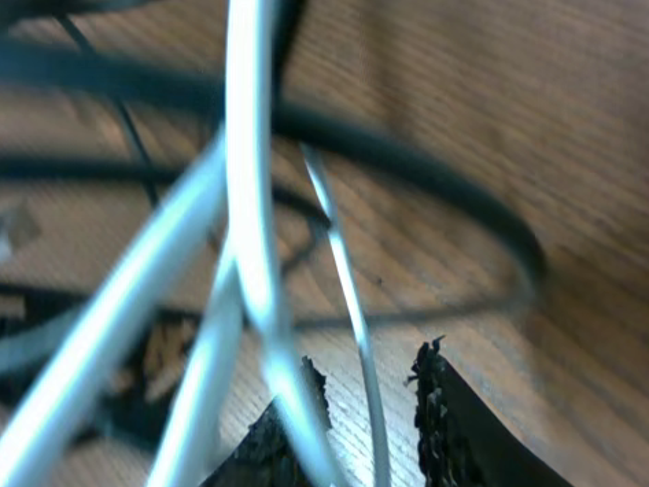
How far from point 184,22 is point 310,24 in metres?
0.087

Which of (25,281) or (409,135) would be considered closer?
(409,135)

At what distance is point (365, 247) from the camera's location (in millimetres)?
196

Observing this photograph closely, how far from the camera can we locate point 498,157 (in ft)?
0.597

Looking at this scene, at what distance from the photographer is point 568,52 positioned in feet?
0.590

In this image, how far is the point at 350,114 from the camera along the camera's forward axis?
0.214m

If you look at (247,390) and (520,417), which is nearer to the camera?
(520,417)

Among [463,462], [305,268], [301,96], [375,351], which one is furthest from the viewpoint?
[301,96]

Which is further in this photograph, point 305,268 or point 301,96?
point 301,96

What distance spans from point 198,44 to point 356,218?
15.1cm

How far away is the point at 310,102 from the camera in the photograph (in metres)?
0.225

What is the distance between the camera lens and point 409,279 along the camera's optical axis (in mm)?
185

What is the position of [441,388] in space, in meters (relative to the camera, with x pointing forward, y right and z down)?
(0.079, 0.021, 0.026)

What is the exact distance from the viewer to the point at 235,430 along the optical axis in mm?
201

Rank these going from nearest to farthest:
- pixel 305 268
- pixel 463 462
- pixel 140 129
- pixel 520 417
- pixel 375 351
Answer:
pixel 463 462
pixel 520 417
pixel 375 351
pixel 305 268
pixel 140 129

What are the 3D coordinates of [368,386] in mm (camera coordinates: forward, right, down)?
(181, 18, 58)

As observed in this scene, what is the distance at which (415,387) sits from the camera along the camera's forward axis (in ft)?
0.574

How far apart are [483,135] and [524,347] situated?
8.9 cm

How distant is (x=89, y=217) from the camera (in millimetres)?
266

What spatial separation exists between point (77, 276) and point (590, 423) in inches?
10.25

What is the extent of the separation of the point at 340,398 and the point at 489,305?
2.82 inches

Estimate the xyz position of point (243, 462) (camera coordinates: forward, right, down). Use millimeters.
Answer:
(63, -11, 31)

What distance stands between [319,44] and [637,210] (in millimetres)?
167
